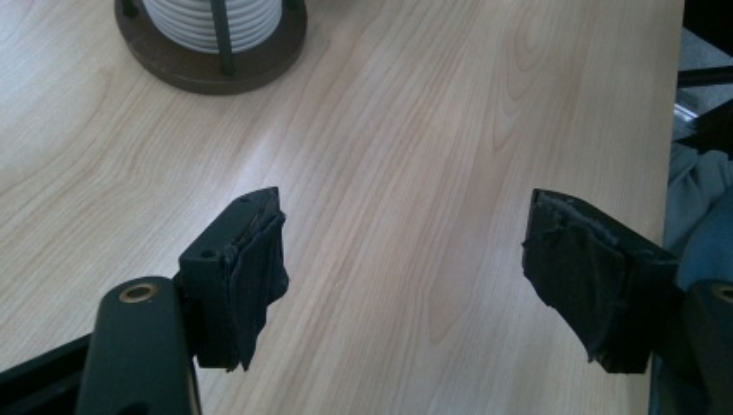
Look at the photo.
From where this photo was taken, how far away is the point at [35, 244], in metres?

I'd estimate 0.170 metres.

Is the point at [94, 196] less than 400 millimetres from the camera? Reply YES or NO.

YES

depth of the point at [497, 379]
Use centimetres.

It's roughly 19.2 centimetres from the lens.

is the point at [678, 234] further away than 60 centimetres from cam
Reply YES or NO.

NO

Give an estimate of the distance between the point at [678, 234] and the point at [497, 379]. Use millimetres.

roughly 171 millimetres

